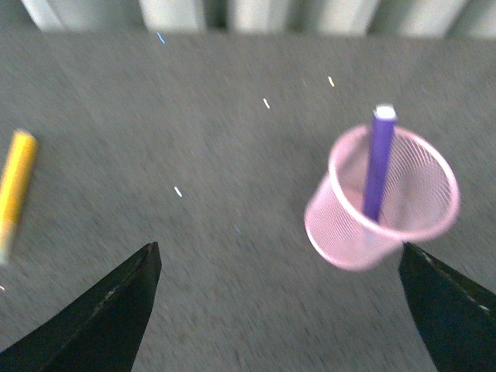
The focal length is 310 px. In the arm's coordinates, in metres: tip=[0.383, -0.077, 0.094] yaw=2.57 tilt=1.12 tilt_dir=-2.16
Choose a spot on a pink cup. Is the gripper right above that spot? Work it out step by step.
Pink cup: at (421, 201)
Where the gripper would land: (245, 338)
Offset right in the image ≈ 0.124 m
Offset up in the image ≈ 0.082 m
Image right, in the arm's axes = (cos(yaw), sin(yaw)) = (cos(2.57), sin(2.57)) = (-0.841, 0.541)
Image up, in the arm's axes = (-sin(yaw), cos(yaw)) = (-0.541, -0.841)
Move = offset right * image right + offset up * image up = 0.124 * (-0.841, 0.541) + 0.082 * (-0.541, -0.841) = (-0.149, -0.002) m
Target = tip + move = (0.383, -0.077) + (-0.149, -0.002) = (0.234, -0.079) m
Distance to move = sqrt((-0.149)^2 + (-0.002)^2) = 0.149 m
Lined up (within 0.02 m)? 0.149 >= 0.02, so no
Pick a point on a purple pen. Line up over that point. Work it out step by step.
Purple pen: at (384, 115)
Where the gripper would land: (245, 338)
Offset right in the image ≈ 0.083 m
Offset up in the image ≈ 0.117 m
Image right, in the arm's axes = (cos(yaw), sin(yaw)) = (cos(2.57), sin(2.57)) = (-0.841, 0.541)
Image up, in the arm's axes = (-sin(yaw), cos(yaw)) = (-0.541, -0.841)
Move = offset right * image right + offset up * image up = 0.083 * (-0.841, 0.541) + 0.117 * (-0.541, -0.841) = (-0.133, -0.053) m
Target = tip + move = (0.383, -0.077) + (-0.133, -0.053) = (0.250, -0.130) m
Distance to move = sqrt((-0.133)^2 + (-0.053)^2) = 0.143 m
Lined up before the move (within 0.02 m)? 0.143 >= 0.02, so no
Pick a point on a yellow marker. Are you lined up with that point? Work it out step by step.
Yellow marker: at (19, 163)
Where the gripper would land: (245, 338)
Offset right in the image ≈ -0.221 m
Offset up in the image ≈ 0.147 m
Image right, in the arm's axes = (cos(yaw), sin(yaw)) = (cos(2.57), sin(2.57)) = (-0.841, 0.541)
Image up, in the arm's axes = (-sin(yaw), cos(yaw)) = (-0.541, -0.841)
Move = offset right * image right + offset up * image up = -0.221 * (-0.841, 0.541) + 0.147 * (-0.541, -0.841) = (0.106, -0.243) m
Target = tip + move = (0.383, -0.077) + (0.106, -0.243) = (0.489, -0.320) m
Distance to move = sqrt(0.106^2 + (-0.243)^2) = 0.265 m
Lined up (within 0.02 m)? 0.265 >= 0.02, so no
